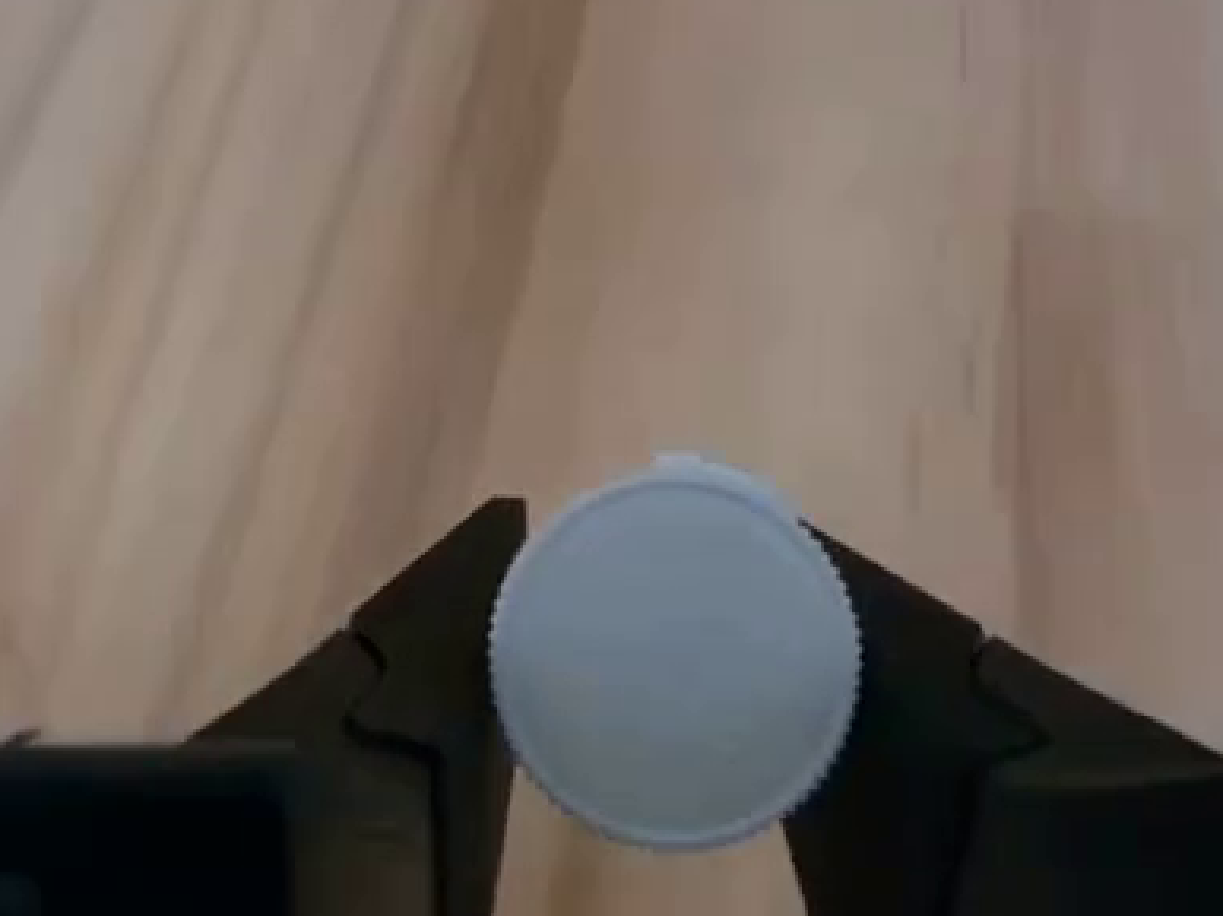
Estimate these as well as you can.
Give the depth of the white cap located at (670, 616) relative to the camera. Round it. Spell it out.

three inches

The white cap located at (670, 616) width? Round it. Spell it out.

one inch

